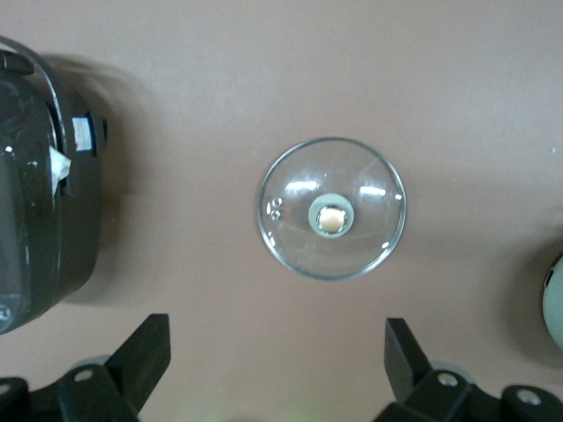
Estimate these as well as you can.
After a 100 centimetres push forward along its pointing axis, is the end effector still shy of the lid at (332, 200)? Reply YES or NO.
NO
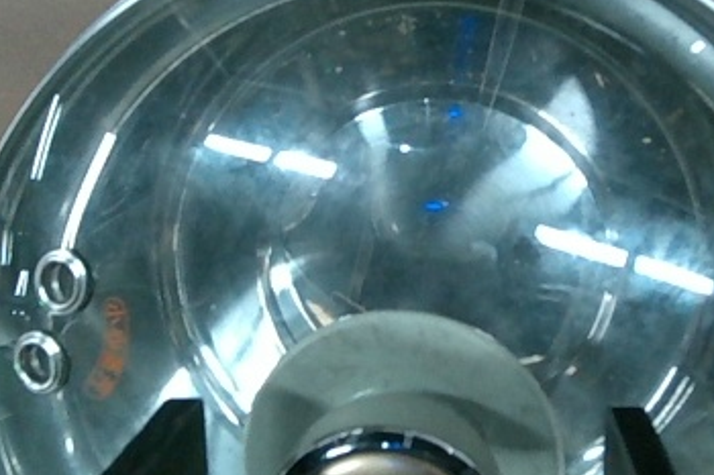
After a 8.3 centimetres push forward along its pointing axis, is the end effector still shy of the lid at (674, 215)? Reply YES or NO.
NO
